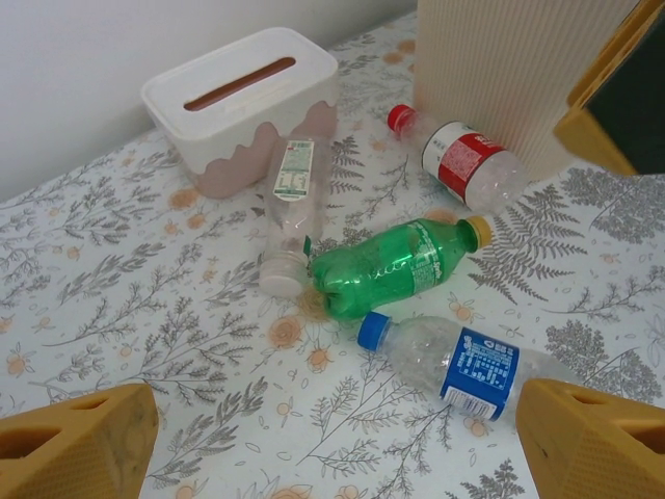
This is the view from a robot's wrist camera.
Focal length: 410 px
Should the camera pan right to bring the blue label at (483, 364) to the centre of the shot?
Answer:
Yes.
If this photo were rotated a full 360 degrees, would the white cap at (283, 274) end up to the right or left of the red label at (470, 151)?
Answer:
Left.
From the camera, which is not to the right of the other, the blue label at (483, 364) or the blue cap at (375, 324)?
Answer:
The blue cap.
Listing them right to left as the camera sees them, which should I name first, the white cap at (283, 274) or the red label at (470, 151)?
Answer:
The red label.
Is the arm more likely to bump nearby things while moving the blue label at (483, 364) than while moving the blue cap at (375, 324)?
Answer:
Yes.
Turn the image a quarter turn anticlockwise: which of the blue label at (483, 364) or the red label at (470, 151) is then nearer the right-hand edge?
Answer:
The blue label.
